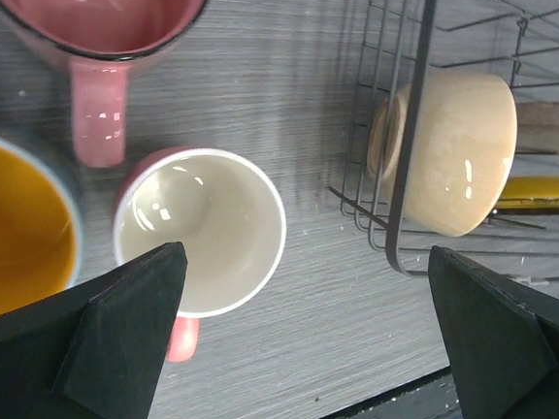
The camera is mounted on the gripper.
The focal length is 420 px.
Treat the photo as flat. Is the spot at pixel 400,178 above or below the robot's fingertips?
above
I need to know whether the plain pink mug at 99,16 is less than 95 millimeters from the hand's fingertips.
no
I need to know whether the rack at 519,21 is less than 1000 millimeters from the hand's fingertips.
yes
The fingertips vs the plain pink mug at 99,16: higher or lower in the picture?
lower
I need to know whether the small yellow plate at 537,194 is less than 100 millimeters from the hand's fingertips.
no
